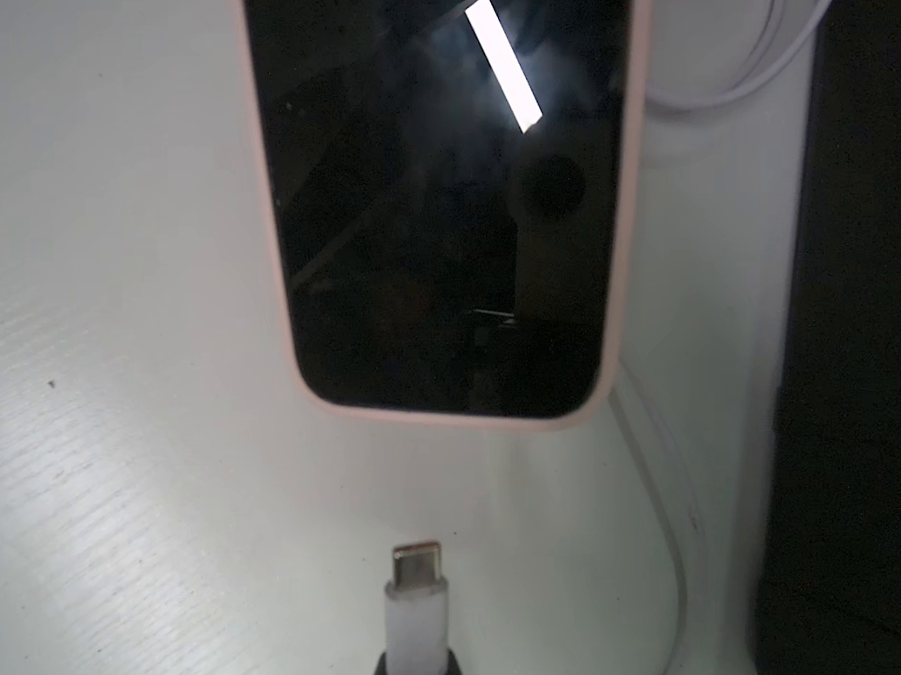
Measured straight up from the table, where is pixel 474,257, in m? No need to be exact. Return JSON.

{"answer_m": 0.07}

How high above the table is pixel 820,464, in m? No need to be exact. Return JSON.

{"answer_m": 0.03}

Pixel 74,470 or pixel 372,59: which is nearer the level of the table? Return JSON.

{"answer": "pixel 74,470"}

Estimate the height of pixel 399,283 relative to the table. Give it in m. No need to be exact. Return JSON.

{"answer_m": 0.07}

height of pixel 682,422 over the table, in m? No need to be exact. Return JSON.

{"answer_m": 0.00}

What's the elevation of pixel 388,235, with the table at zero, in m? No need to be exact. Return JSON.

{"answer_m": 0.07}

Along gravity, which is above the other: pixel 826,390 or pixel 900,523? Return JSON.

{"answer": "pixel 900,523"}

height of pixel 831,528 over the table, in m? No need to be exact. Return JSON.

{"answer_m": 0.03}

